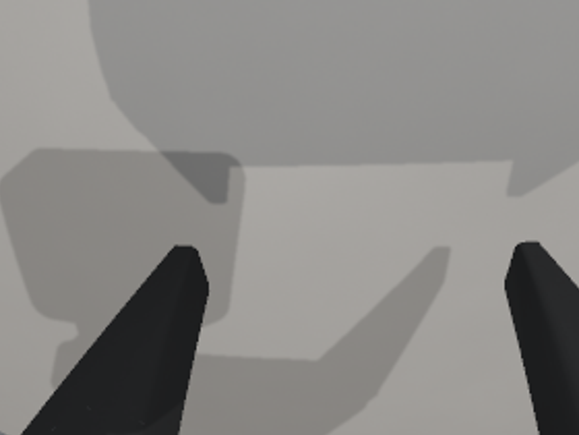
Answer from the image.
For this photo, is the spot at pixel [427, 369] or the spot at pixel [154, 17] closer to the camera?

spot at pixel [154, 17]

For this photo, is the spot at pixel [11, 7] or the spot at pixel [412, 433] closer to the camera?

spot at pixel [11, 7]

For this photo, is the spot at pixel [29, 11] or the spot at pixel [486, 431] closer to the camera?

spot at pixel [29, 11]

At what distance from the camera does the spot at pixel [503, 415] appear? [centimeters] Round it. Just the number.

18

